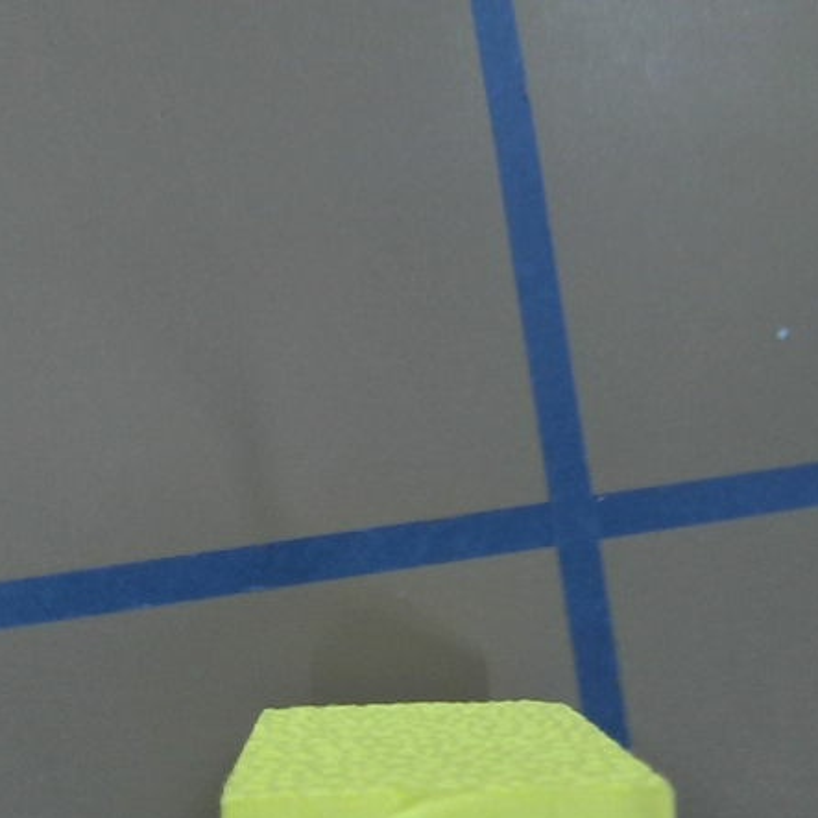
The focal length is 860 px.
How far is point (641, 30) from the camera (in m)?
0.208
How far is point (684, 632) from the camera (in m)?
0.195
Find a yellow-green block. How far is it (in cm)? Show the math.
Pixel: (445, 800)
Edges: (222, 793), (673, 793)
Apparent span = 673 - 222 = 451 px
True span: about 6.1 cm
Depth = focal length * true span / apparent span = 860 * 6.1 / 451 = 11.6 cm
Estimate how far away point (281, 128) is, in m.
0.199
